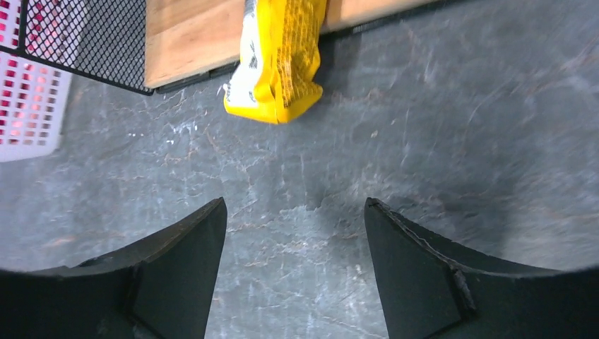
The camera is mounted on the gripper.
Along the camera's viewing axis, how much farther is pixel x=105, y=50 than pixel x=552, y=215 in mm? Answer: 206 mm.
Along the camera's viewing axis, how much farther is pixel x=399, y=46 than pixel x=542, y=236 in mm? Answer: 35 mm.
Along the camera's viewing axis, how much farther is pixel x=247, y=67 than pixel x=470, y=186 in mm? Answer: 33 mm.
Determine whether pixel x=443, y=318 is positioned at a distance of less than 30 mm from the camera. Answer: No.
